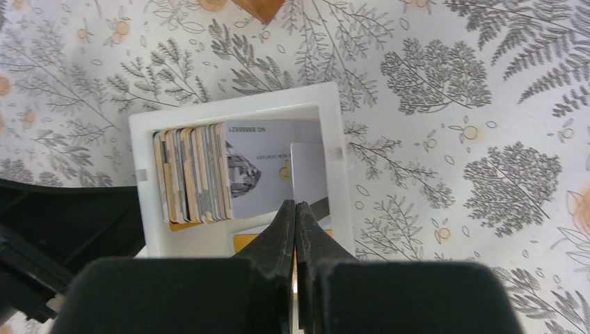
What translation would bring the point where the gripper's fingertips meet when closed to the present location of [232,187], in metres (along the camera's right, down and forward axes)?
(-0.035, -0.009, 0.013)

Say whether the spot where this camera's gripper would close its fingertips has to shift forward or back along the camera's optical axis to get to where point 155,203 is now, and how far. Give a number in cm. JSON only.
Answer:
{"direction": "forward", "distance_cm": 2.2}

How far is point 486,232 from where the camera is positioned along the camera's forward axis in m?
0.20

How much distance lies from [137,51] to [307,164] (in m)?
0.20

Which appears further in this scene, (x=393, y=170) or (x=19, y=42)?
(x=19, y=42)

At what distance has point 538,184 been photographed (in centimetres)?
19.6

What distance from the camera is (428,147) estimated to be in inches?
8.23

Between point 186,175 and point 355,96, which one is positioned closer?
point 186,175

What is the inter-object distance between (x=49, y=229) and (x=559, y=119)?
31.0 centimetres

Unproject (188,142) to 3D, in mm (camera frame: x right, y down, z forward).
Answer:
(-61, -16, 168)

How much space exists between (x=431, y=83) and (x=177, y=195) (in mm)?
180

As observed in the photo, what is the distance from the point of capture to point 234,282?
3.2cm

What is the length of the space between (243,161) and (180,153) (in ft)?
0.12

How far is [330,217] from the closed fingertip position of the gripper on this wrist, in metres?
0.02

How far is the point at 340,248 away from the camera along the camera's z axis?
8.7cm

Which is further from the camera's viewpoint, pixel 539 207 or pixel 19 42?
pixel 19 42

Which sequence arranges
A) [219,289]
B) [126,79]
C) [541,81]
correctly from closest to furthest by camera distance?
[219,289]
[541,81]
[126,79]

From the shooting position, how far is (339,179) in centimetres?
14.9

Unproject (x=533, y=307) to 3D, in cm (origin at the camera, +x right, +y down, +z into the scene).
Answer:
(16.0, 9.3, 20.2)

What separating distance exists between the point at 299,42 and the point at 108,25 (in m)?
0.17

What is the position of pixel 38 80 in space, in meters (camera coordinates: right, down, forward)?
(-0.244, -0.085, 0.279)

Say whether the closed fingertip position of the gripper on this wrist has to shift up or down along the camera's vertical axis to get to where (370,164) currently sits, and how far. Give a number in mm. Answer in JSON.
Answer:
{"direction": "up", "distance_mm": 23}

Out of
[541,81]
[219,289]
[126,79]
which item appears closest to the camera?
[219,289]

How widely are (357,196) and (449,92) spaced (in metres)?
0.10

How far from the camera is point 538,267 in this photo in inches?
7.86

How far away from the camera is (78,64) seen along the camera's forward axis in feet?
0.88

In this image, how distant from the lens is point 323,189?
15.3cm
